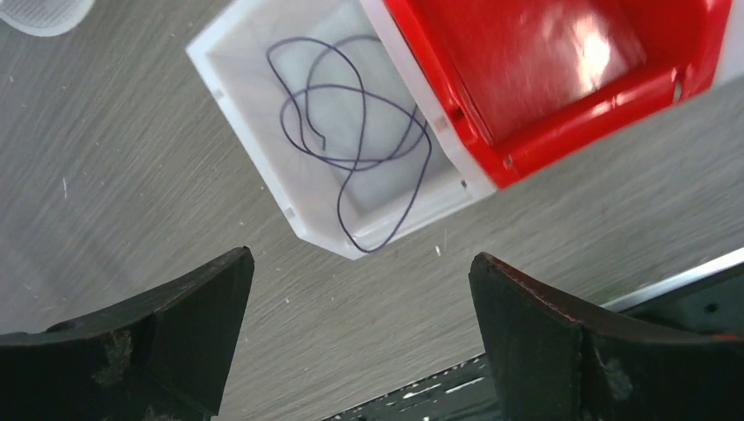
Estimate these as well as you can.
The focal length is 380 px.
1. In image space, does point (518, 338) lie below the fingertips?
Yes.
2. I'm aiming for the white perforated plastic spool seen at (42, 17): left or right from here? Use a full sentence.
Relative to the gripper, the white perforated plastic spool seen at (42, 17) is on the left.
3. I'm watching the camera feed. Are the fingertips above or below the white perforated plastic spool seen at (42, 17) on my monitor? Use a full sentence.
The fingertips appear below the white perforated plastic spool seen at (42, 17) in the image.
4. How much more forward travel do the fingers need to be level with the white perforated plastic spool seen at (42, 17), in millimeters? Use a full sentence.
For the fingertips to be even with the white perforated plastic spool seen at (42, 17), the arm must advance 302 millimeters.
